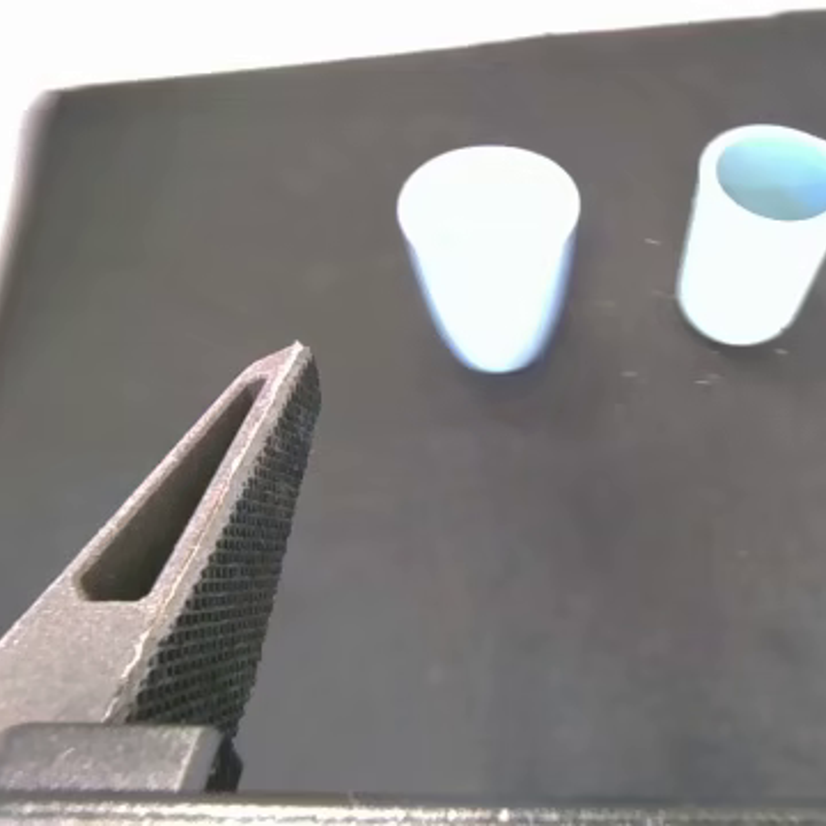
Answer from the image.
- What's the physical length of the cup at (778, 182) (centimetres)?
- About 11.3 cm, I think.
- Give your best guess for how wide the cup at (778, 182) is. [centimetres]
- That'd be about 6.9 cm.
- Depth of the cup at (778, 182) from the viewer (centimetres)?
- 38.7 cm.
